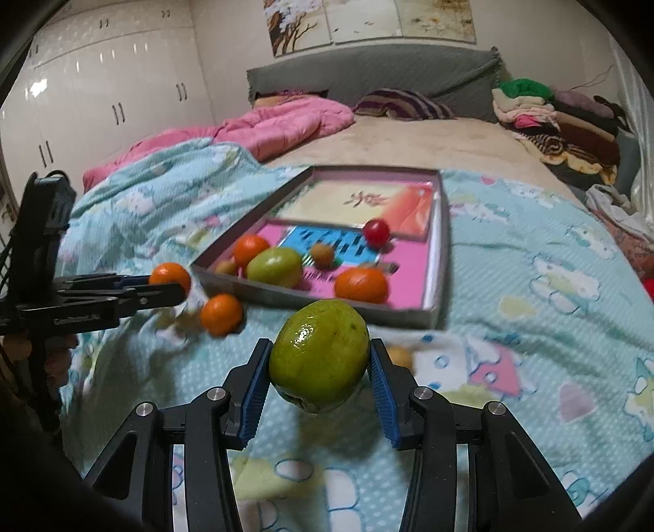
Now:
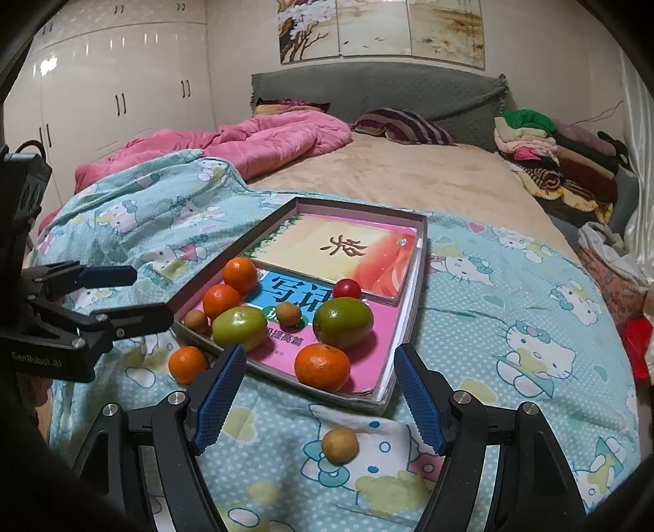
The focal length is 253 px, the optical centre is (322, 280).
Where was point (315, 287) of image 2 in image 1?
[344, 234]
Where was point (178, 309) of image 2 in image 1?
[208, 266]
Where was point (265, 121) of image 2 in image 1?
[267, 112]
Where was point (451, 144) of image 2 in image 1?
[452, 118]
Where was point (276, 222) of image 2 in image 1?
[296, 187]
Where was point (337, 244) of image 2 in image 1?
[359, 198]
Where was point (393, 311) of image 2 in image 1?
[422, 246]
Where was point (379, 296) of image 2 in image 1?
[407, 234]
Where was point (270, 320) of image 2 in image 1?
[304, 264]
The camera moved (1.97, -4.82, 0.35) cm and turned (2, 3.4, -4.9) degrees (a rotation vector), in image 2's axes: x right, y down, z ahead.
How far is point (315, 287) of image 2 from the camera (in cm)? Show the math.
In image 1: (344, 234)
Lens distortion: small
Without the rotation = (344, 234) rotated by (-2, -3.4, 4.9) degrees = (332, 245)
Shift in y = 245 - 287 = -42 px
Pixels from centre = 245 - 280 = -35 px
Depth = (focal length * move down - pixels from centre * move ahead) / shift = (253 * (-4.82) - (-35) * 0.35) / (-42) = (-1219.46 - (-12.25)) / (-42) = -1207.21 / (-42) = 28.7 cm
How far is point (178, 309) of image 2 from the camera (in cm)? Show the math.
In image 1: (208, 266)
Lens distortion: too large to triangulate
Depth by eye ≈ 24.0 cm
